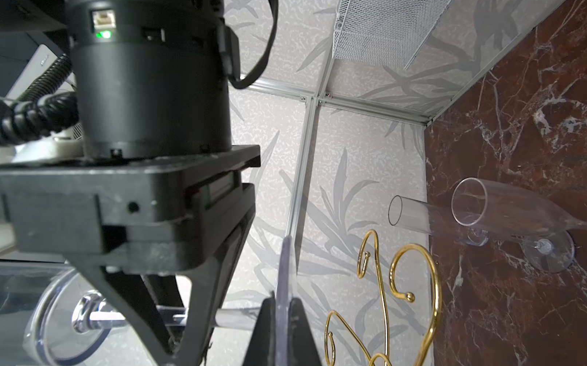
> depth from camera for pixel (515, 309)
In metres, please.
0.440
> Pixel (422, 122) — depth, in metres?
0.853
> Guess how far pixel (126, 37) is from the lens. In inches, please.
2.8
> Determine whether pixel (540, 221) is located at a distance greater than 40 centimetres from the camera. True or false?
false
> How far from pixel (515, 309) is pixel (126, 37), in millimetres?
614
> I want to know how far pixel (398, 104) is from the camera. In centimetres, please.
83.8
